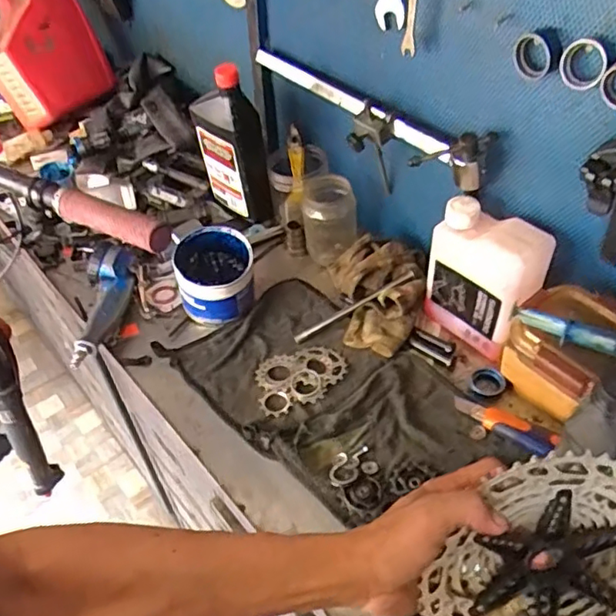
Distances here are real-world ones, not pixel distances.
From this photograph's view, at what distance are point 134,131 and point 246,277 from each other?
0.448m

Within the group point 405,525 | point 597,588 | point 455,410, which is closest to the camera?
point 405,525

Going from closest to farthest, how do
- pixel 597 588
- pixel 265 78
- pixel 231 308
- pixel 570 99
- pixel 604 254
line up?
pixel 597 588, pixel 570 99, pixel 604 254, pixel 231 308, pixel 265 78

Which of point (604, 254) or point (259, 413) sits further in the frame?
point (259, 413)

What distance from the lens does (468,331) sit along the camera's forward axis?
0.718 metres

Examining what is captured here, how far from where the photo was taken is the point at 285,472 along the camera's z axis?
62.5 cm

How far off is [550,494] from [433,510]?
8.9 cm

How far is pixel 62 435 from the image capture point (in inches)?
64.20

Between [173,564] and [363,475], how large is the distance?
280mm

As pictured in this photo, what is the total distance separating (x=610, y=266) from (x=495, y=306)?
0.408ft

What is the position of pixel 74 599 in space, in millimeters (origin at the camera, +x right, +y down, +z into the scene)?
(-144, 179, 357)

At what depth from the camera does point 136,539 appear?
1.260 feet

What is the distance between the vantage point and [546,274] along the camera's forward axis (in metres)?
0.629

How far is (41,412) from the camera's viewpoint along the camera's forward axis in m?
1.682

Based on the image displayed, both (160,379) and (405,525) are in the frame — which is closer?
(405,525)

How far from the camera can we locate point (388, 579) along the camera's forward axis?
1.301ft

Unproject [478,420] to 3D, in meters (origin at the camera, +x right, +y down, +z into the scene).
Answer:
(0.192, 0.126, 0.653)

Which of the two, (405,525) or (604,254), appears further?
(604,254)

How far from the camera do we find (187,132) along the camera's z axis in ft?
3.196

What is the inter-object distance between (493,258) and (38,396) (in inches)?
60.89

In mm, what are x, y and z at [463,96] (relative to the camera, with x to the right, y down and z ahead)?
(168, -229, 630)

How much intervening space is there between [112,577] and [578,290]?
1.664ft

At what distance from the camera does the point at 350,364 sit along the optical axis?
724mm
